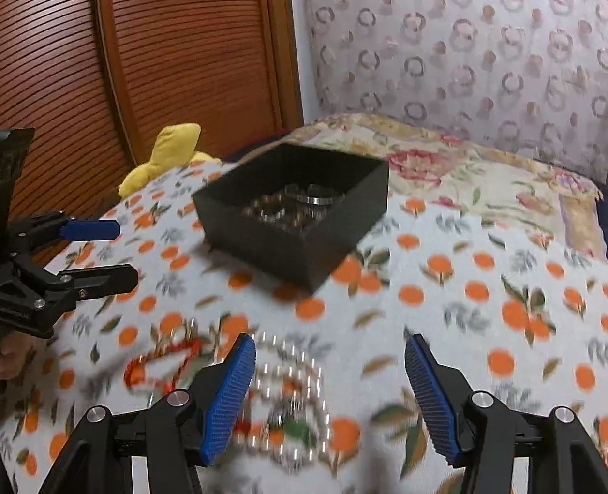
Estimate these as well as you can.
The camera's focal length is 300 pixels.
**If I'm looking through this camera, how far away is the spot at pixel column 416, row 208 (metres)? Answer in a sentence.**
Measured from the camera, the spot at pixel column 416, row 208 is 0.288m away.

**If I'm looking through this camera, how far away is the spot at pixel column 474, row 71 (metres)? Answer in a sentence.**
Measured from the camera, the spot at pixel column 474, row 71 is 1.403m away.

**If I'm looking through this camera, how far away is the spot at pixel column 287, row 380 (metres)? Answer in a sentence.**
Measured from the camera, the spot at pixel column 287, row 380 is 0.167m away.

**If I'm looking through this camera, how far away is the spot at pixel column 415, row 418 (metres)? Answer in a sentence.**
Measured from the camera, the spot at pixel column 415, row 418 is 0.137m away.

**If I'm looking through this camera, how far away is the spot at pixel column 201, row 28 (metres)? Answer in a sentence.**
Measured from the camera, the spot at pixel column 201, row 28 is 0.804m away.

